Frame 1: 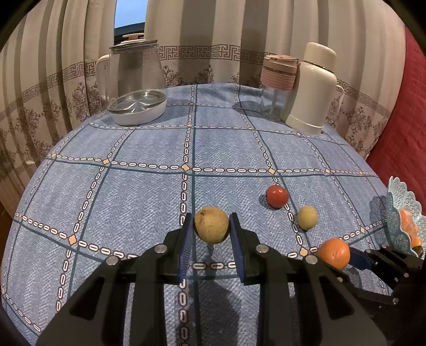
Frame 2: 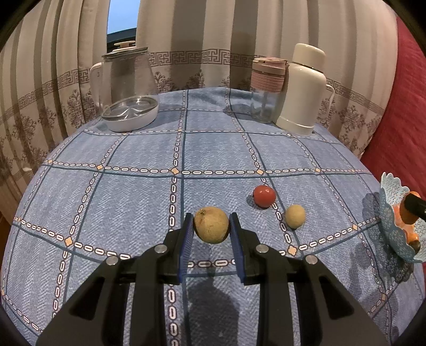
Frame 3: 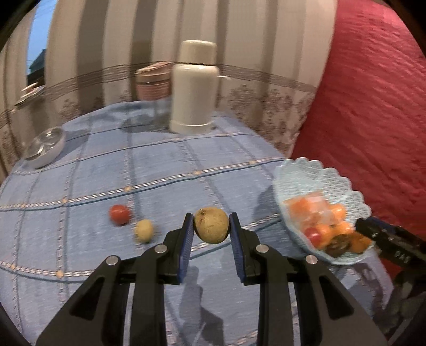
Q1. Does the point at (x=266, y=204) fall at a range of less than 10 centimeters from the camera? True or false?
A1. false

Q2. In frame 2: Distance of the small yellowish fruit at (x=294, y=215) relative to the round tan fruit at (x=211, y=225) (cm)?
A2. 11.0 centimeters

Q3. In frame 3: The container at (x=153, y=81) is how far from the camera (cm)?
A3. 31.3 centimeters

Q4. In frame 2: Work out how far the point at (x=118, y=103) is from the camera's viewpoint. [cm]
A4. 34.3 centimeters

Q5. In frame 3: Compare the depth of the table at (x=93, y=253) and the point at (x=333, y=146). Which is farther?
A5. the point at (x=333, y=146)

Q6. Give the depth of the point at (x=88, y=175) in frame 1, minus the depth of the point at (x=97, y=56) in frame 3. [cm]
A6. -14.4 centimeters

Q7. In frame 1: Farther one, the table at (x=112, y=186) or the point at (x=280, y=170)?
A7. the point at (x=280, y=170)

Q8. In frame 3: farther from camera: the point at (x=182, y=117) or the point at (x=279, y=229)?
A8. the point at (x=182, y=117)

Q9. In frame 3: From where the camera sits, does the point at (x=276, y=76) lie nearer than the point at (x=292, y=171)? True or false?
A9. false

